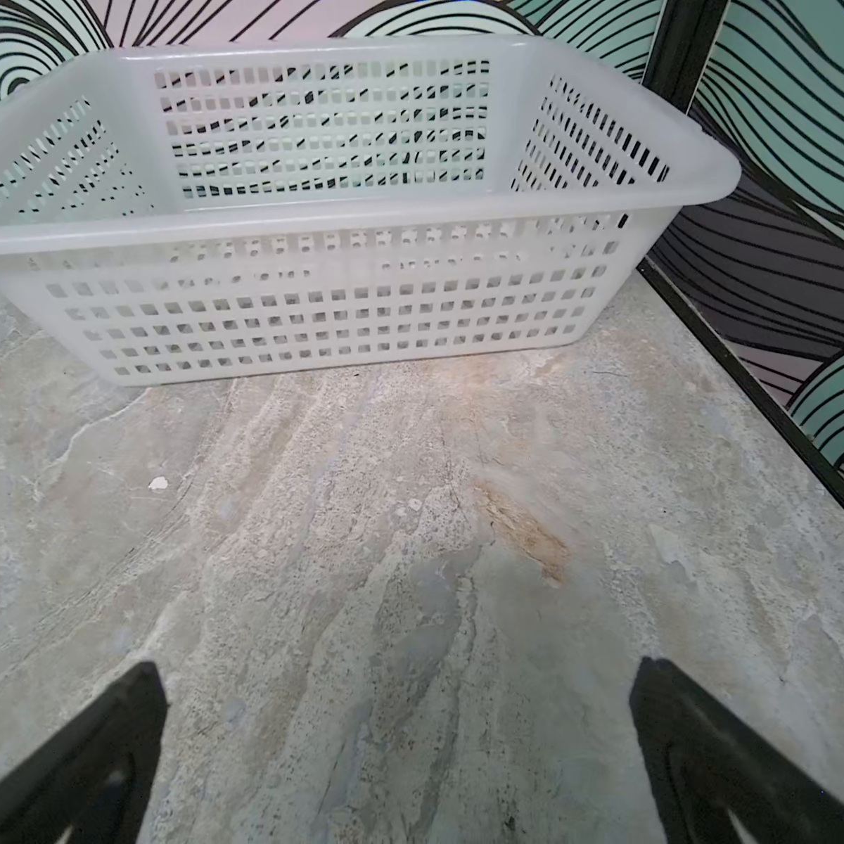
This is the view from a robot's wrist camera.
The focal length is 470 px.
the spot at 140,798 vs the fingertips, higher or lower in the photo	Lower
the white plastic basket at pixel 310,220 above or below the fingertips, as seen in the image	Above
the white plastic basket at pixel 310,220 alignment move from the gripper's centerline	Left: 1.2 inches / up: 2.8 inches
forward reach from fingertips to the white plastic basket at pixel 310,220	5.0 inches
